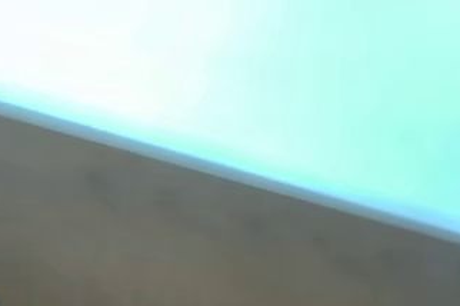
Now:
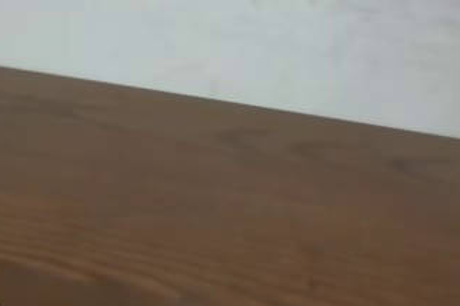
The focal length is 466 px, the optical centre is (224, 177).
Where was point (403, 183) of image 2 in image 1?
[249, 250]
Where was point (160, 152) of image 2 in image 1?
[16, 200]
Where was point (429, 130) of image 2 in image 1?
[285, 191]
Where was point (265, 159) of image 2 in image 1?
[123, 215]
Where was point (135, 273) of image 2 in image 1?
out of view
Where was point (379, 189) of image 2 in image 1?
[225, 256]
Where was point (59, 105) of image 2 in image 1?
out of view
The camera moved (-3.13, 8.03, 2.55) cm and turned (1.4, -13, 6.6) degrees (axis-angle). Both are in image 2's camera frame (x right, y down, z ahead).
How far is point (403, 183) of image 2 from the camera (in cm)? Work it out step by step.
In image 1: (249, 250)
Lens distortion: small
Without the rotation = (249, 250) rotated by (-1.4, 13, -6.6) degrees = (368, 255)
Shift in y = 255 − 183 = 72 px
Pixels from centre = 255 − 177 = 78 px
Depth = (focal length × move down − pixels from centre × move ahead) / shift = (466 × 8.03 − 78 × 2.55) / 72 = (3741.98 − 198.9) / 72 = 3543.08 / 72 = 49.2 cm
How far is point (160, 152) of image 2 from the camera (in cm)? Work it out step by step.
In image 1: (16, 200)
Lens distortion: small
Without the rotation = (16, 200) rotated by (-1.4, 13, -6.6) degrees = (137, 226)
Shift in y = 226 − 152 = 74 px
Pixels from centre = 226 − 177 = 49 px
Depth = (focal length × move down − pixels from centre × move ahead) / shift = (466 × 8.03 − 49 × 2.55) / 74 = (3741.98 − 124.95) / 74 = 3617.03 / 74 = 48.9 cm
